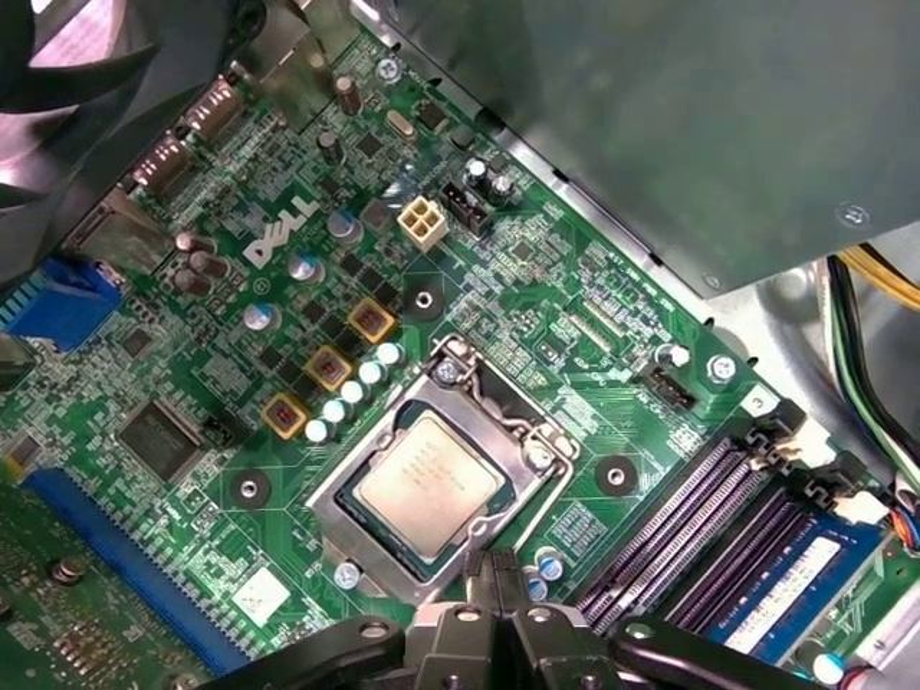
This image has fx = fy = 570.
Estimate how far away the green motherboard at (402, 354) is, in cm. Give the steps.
Actual size ≈ 16.0 cm
Edge pixels: (191, 596), (548, 189)
Size in the image = √((548 − 191)² + (596 − 189)²) = 541 px
Distance = focal length × actual size / size in the image = 570 × 16.0 / 541 = 16.9 cm
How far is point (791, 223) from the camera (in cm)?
11.4
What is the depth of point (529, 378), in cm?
16.6
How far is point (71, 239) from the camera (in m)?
0.139
